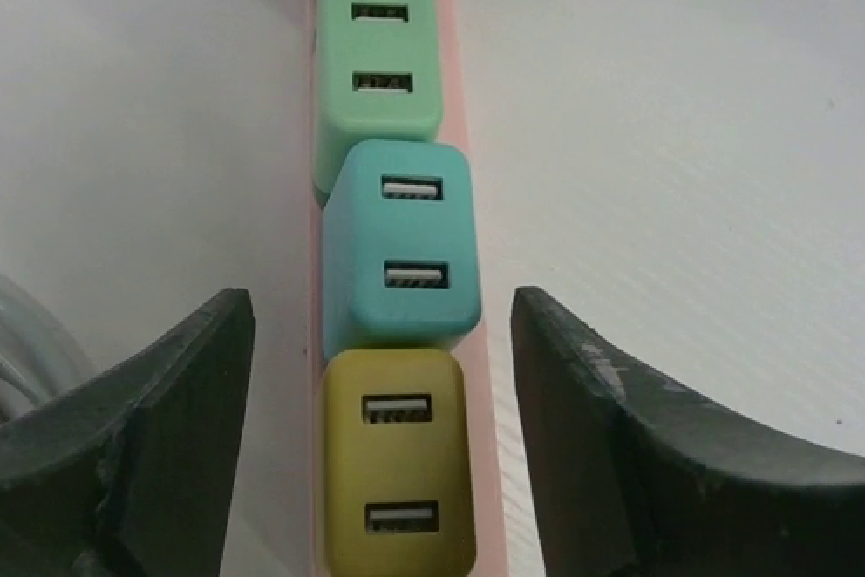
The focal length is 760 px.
So the gripper opens to 20 mm. Is the teal plug @ (403, 293) narrow enough for it?
(1) No
(2) Yes
-> 1
Which vertical direction in the frame gets the teal plug @ (403, 293) over to the yellow plug @ (398, 476)?
(1) up
(2) down
-> 2
